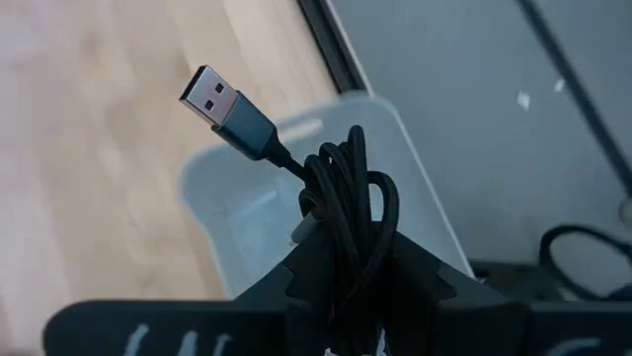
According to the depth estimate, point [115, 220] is 25 centimetres from the camera.
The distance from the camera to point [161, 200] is 26 centimetres.
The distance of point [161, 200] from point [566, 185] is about 102 centimetres.
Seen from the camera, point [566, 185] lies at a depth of 88 centimetres.
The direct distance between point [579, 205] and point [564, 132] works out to 21 centimetres.
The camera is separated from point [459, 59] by 92 centimetres.
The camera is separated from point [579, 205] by 86 centimetres.
